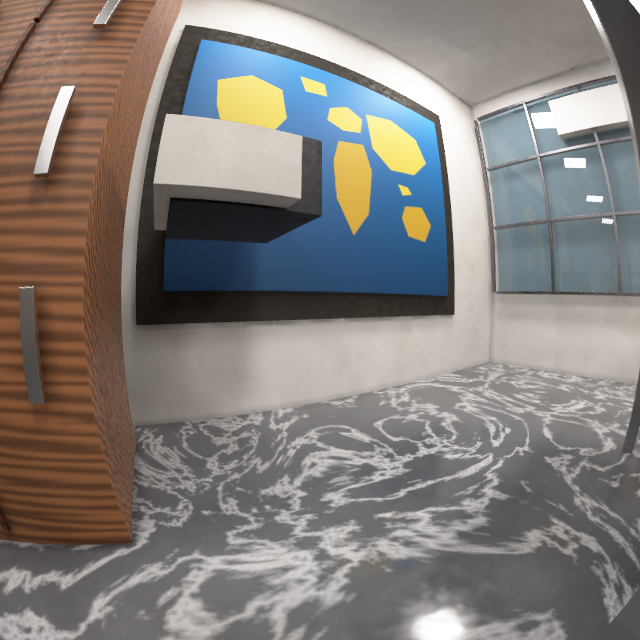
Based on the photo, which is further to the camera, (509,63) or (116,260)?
(509,63)

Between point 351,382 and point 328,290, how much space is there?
26.32 inches

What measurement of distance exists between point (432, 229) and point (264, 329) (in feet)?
5.337

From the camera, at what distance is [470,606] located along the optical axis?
1.281 feet

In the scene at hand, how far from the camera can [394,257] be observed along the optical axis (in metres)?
2.126

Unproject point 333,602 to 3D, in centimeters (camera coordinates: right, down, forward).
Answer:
(3.0, 63.0, 46.4)

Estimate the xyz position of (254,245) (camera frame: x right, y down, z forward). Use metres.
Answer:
(-0.361, -0.411, 1.605)

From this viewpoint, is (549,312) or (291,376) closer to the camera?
(291,376)

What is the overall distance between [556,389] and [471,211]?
1.947 metres

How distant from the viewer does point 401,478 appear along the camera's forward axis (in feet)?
3.291

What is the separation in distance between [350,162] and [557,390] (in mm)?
2326

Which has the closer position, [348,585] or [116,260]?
[348,585]

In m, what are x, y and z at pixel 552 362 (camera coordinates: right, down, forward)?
(2.305, 0.421, 2.356)

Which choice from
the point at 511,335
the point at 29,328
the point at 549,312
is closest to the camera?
the point at 29,328

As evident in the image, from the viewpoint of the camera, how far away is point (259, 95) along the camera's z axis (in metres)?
1.529

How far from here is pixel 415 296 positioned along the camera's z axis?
7.531ft

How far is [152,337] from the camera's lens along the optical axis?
55.35 inches

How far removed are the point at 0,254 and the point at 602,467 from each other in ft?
6.828

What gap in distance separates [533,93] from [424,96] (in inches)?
52.96

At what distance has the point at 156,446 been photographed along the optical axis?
1.175 meters

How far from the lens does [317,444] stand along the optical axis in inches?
52.07

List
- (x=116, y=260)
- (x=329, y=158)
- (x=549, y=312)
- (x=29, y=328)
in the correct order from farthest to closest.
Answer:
(x=549, y=312) > (x=329, y=158) > (x=116, y=260) > (x=29, y=328)

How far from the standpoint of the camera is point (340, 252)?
1.888 m
